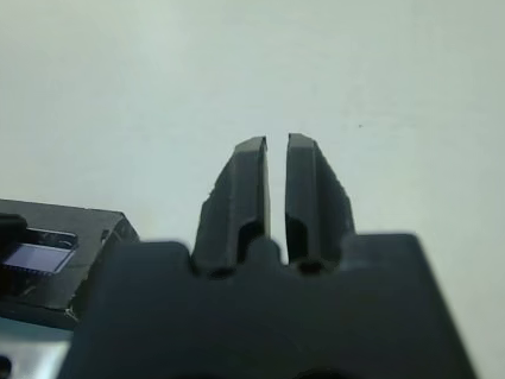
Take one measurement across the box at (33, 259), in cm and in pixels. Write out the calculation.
Real size ≈ 6.0 cm
Edges: (22, 319), (44, 205)
Size in pixels = sqrt((44 - 22)^2 + (319 - 205)^2) = 116 px
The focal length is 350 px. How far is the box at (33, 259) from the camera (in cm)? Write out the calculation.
Distance from the camera = focal length * real size / size in pixels = 350 * 6.0 / 116 = 18.1 cm
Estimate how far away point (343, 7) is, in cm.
43.4
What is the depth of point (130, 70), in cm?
36.6
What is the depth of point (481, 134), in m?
0.242
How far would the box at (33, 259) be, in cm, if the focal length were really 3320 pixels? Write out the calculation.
Distance from the camera = focal length * real size / size in pixels = 3320 * 6.0 / 116 = 171.7 cm
